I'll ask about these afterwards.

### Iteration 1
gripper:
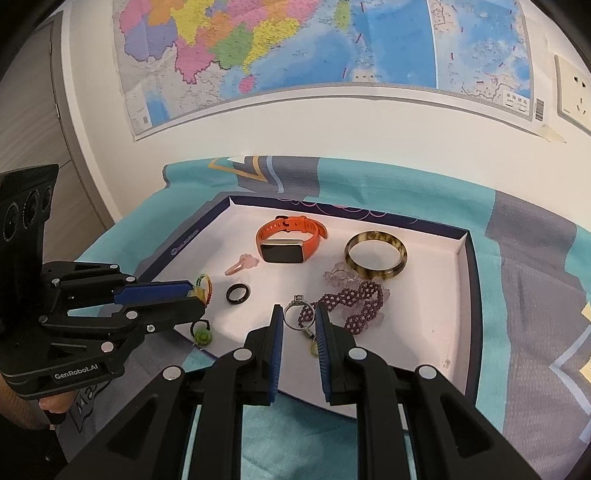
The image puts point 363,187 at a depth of 11.9 in.
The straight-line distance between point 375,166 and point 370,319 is 8.4 in.
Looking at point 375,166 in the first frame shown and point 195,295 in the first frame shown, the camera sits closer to point 195,295 in the first frame shown.

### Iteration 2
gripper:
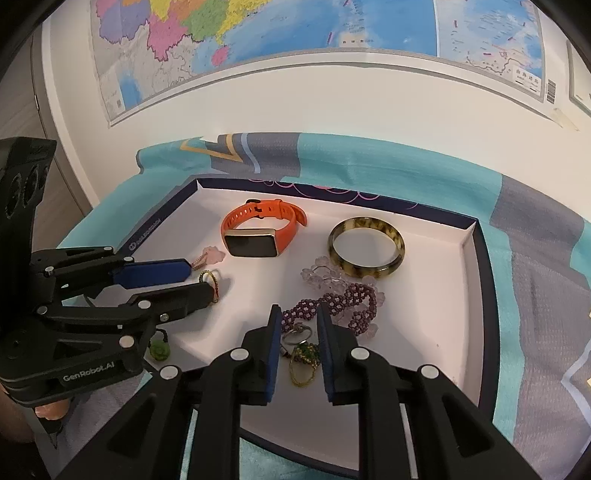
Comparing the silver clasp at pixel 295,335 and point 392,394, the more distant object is the silver clasp at pixel 295,335.
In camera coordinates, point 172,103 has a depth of 13.0 in.
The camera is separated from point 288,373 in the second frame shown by 4.6 in.

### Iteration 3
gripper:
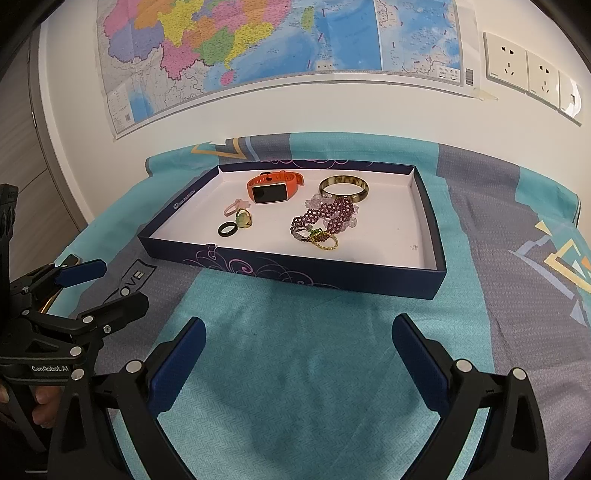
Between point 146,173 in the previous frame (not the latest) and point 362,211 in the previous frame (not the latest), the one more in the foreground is point 362,211 in the previous frame (not the latest).
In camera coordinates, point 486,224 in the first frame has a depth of 8.9 in.
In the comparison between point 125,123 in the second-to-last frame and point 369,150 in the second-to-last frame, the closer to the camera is point 369,150 in the second-to-last frame.
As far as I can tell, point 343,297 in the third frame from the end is 6.8 in from the camera.
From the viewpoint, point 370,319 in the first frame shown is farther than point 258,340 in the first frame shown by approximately 2.6 in.
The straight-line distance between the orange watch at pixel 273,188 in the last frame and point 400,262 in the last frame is 6.5 in.
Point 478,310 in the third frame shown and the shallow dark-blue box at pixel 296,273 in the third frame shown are 5.8 in apart.
